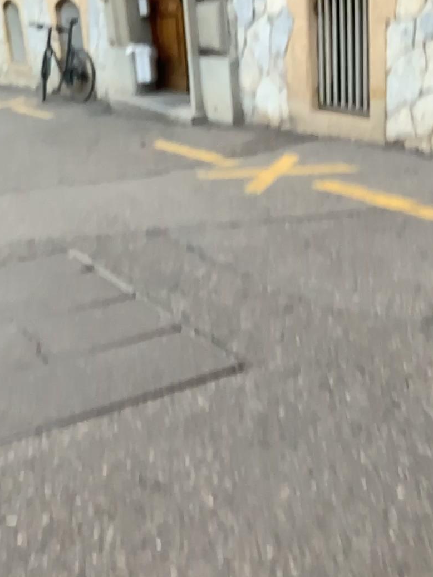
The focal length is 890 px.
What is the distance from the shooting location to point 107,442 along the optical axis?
2813mm

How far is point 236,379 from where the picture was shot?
10.3ft

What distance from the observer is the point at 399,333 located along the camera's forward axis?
336 centimetres

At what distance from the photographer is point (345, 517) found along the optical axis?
89.5 inches

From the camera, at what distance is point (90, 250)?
4941mm

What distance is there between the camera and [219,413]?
9.56ft

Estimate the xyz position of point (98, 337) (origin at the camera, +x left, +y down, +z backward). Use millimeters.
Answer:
(488, 204, -3682)

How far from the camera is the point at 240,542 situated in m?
2.22

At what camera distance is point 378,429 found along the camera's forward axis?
2.68 meters

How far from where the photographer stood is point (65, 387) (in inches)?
128
